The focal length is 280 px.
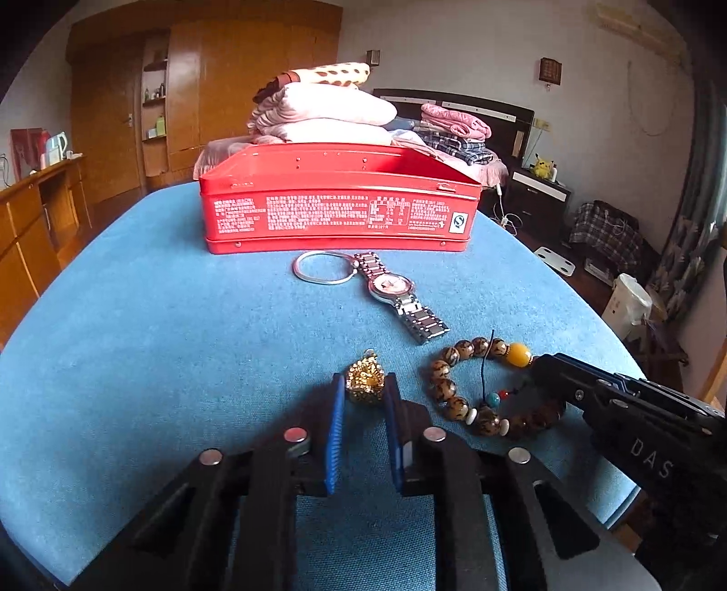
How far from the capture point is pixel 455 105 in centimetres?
208.1

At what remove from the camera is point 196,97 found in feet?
6.68

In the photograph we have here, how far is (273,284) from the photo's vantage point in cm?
18.9

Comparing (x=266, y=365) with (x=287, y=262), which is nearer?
(x=266, y=365)

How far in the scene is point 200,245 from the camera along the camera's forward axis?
0.753 feet

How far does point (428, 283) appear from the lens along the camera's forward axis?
206 millimetres

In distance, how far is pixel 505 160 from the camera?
2.02 meters

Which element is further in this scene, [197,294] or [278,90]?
[278,90]

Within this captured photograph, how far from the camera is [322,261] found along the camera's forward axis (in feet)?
0.71

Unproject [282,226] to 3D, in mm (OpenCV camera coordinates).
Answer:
(-66, -68, 214)

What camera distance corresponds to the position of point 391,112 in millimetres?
1229

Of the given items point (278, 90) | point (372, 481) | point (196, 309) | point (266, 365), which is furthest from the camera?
point (278, 90)

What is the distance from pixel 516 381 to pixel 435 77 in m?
3.20

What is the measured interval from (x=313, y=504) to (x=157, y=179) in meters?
3.67

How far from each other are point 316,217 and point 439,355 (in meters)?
0.14

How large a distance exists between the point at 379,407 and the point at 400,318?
2.48 inches

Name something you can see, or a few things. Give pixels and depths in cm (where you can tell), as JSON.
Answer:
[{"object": "gold pendant", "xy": [363, 381], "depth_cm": 12.8}, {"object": "open red tin box", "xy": [338, 209], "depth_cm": 21.3}, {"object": "silver bangle", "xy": [321, 268]}, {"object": "silver watch", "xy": [400, 295], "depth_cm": 17.7}, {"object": "wooden dresser", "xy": [32, 227]}]

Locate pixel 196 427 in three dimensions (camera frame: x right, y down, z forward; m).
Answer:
(-0.075, 0.053, 0.102)
